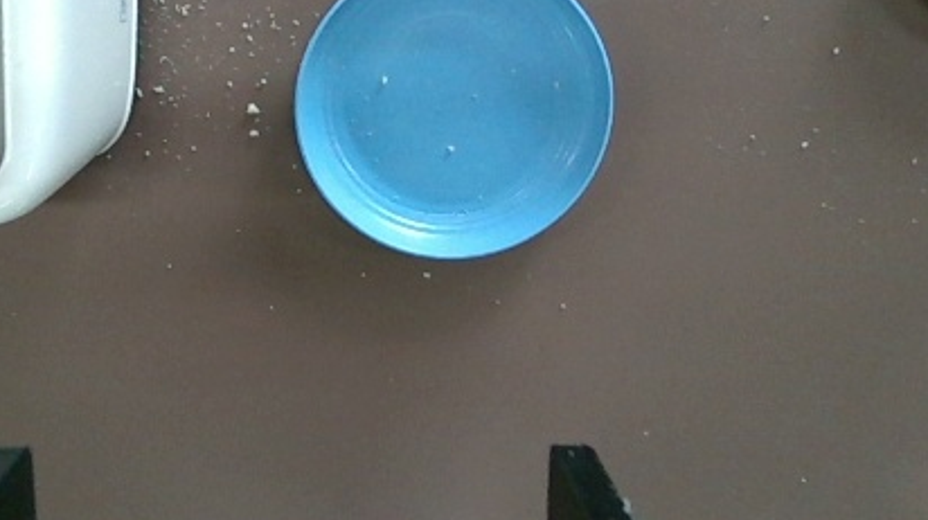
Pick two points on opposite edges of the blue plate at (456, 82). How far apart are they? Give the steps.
Physical size ≈ 19.6 cm
Opposite edges: (296, 103), (611, 103)
Apparent size = 611 - 296 = 315 px
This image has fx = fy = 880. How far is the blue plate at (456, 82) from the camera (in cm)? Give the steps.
Distance = focal length · physical size / apparent size = 880 · 19.6 / 315 = 54.8 cm
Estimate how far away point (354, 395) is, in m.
0.624
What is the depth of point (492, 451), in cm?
63.6
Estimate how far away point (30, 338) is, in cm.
61.3
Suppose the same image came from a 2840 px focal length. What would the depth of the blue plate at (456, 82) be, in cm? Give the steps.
Distance = focal length · physical size / apparent size = 2840 · 19.6 / 315 = 176.7 cm
